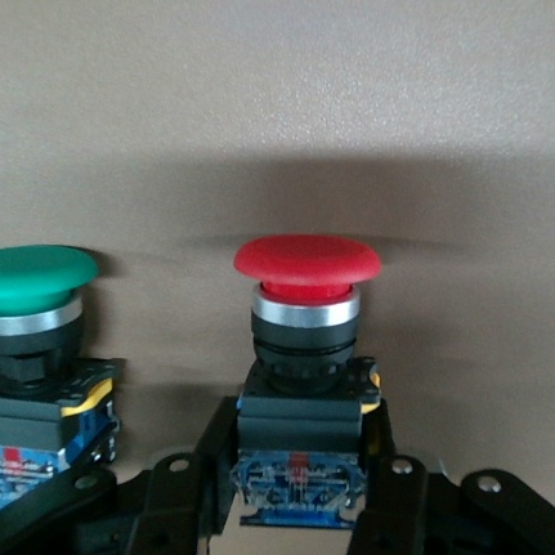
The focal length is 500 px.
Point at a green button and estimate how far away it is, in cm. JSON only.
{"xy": [17, 281], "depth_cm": 13.3}
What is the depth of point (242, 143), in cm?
15.0
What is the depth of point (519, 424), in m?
0.160
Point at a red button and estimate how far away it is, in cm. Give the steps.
Pixel: (298, 268)
Edges: (237, 269), (379, 269)
Size in pixels = 379 - 237 = 142 px
Physical size ~ 3.8 cm
Distance from the camera = focal length * physical size / size in pixels = 500 * 3.8 / 142 = 13.4 cm
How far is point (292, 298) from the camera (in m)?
0.130
